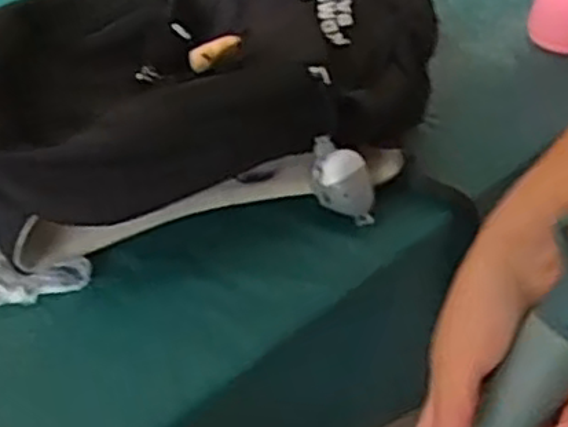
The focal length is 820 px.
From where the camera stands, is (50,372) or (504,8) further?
(504,8)

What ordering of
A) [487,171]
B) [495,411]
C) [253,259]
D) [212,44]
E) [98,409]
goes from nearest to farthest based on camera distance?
1. [495,411]
2. [98,409]
3. [253,259]
4. [212,44]
5. [487,171]

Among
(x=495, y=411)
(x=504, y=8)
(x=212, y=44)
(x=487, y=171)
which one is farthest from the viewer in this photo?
(x=504, y=8)

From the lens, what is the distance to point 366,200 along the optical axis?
727 mm

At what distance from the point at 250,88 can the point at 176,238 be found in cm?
14.6

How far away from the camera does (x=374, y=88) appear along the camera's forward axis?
756mm

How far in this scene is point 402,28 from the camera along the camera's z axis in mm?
816

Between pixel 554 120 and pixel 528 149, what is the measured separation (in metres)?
0.050

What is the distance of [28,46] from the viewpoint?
705 mm

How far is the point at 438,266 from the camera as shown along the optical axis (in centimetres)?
76.2

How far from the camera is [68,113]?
0.722 meters

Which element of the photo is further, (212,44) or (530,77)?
(530,77)

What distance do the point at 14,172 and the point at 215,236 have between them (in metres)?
0.196

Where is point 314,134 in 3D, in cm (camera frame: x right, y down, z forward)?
(2.4, -6.8, 71.5)

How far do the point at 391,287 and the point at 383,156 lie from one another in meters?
0.117

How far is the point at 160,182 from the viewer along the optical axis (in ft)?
2.114

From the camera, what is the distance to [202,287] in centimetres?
67.1

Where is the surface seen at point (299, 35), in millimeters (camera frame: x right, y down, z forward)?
(13, -168, 780)

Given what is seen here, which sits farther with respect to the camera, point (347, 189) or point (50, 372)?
point (347, 189)

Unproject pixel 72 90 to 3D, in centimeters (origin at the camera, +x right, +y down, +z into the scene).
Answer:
(-19.2, -11.2, 72.6)

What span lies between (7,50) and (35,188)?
0.527 feet

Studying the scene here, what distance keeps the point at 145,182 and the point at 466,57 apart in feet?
1.578

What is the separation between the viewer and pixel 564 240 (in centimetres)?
39.6
